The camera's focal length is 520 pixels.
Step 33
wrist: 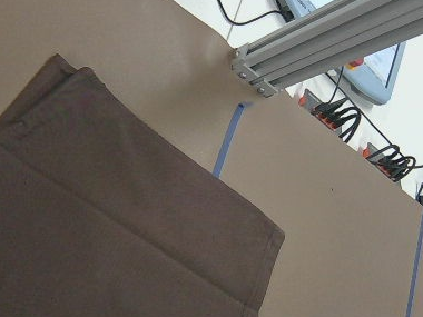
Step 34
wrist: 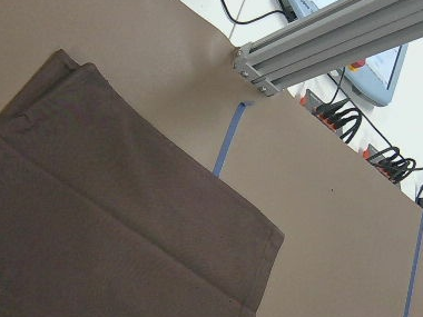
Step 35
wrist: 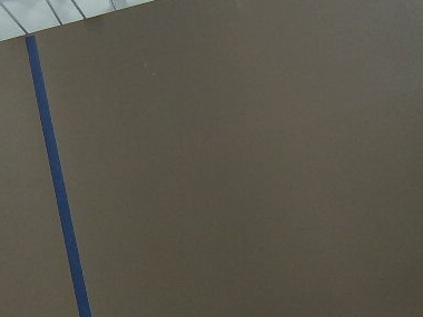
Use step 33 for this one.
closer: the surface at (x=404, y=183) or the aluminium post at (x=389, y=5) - The aluminium post at (x=389, y=5).
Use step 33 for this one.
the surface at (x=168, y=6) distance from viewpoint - 586 mm.
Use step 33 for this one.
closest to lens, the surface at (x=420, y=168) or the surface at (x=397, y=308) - The surface at (x=397, y=308).
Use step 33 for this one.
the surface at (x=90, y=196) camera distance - 487 mm.
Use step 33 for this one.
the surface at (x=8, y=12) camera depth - 471 mm.
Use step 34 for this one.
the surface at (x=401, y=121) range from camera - 1026 mm.
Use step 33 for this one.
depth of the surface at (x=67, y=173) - 476 mm.
